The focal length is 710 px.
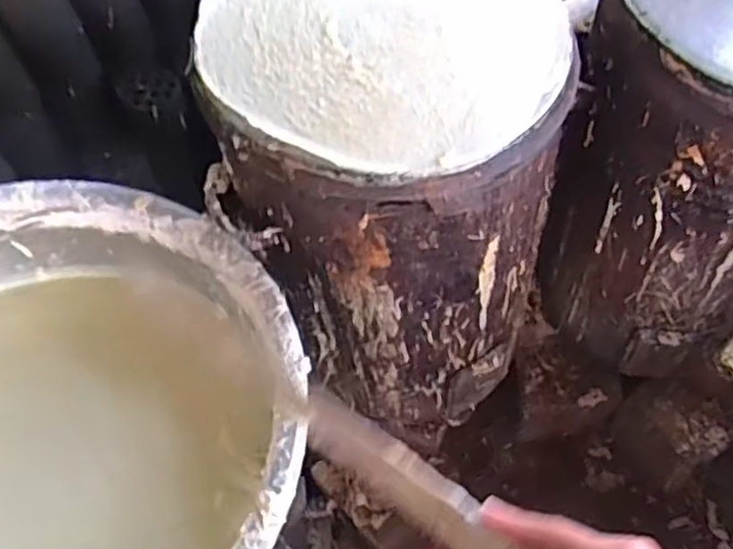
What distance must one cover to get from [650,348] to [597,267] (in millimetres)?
175

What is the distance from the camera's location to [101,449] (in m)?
0.78

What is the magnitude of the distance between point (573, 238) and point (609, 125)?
24.3 centimetres

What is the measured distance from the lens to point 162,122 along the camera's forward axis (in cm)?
128.4

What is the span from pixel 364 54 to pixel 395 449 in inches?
17.84

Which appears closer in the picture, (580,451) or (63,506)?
(63,506)

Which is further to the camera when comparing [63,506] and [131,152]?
[131,152]

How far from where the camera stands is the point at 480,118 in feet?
2.23

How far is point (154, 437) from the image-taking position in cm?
79.0

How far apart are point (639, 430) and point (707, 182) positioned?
62.4 centimetres

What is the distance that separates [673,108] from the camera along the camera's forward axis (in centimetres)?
74.0

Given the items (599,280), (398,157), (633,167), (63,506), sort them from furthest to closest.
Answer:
(599,280) > (633,167) > (63,506) > (398,157)

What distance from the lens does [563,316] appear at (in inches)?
47.42

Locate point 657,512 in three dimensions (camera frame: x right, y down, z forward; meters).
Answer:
(0.550, 0.451, 1.237)

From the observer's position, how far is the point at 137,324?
0.86 m

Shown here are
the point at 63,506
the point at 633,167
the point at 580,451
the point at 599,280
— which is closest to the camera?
the point at 63,506

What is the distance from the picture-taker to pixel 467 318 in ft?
3.00

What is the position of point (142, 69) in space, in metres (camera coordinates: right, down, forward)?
(-0.351, -0.326, 1.256)

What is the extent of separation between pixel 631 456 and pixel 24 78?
1198 millimetres

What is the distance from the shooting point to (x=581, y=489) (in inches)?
51.33

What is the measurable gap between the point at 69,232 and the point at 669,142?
69.6 centimetres

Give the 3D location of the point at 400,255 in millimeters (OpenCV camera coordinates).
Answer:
(39, -18, 758)

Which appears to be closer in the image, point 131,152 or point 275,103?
point 275,103
